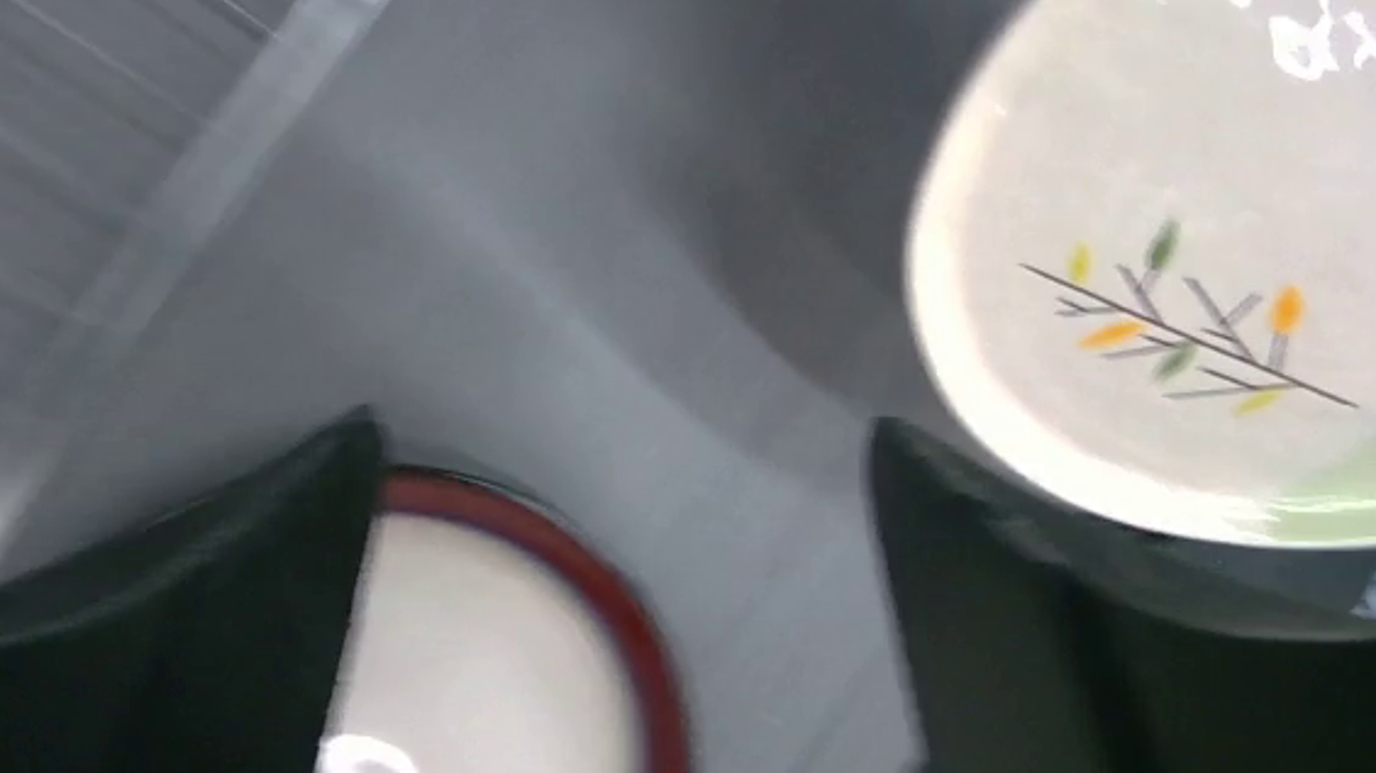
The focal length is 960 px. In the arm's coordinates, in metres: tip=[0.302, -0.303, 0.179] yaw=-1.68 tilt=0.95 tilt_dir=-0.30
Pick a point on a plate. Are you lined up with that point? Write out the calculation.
Plate: at (1172, 288)
Spot straight below the gripper: (500, 389)
Gap right in the picture ≈ 0.136 m
Gap up in the picture ≈ 0.027 m
Picture right, in the arm's axes = (cos(yaw), sin(yaw)) = (cos(-1.68), sin(-1.68)) = (-0.109, -0.994)
Picture up, in the arm's axes = (-sin(yaw), cos(yaw)) = (0.994, -0.109)
Move = gap right × picture right + gap up × picture up = 0.136 × (-0.109, -0.994) + 0.027 × (0.994, -0.109) = (0.012, -0.138) m
Goal = tip + move = (0.302, -0.303) + (0.012, -0.138) = (0.314, -0.441) m
Distance to move = √(0.012² + (-0.138)²) = 0.139 m
Lined up (within 0.02 m)? 0.139 ≥ 0.02, so no
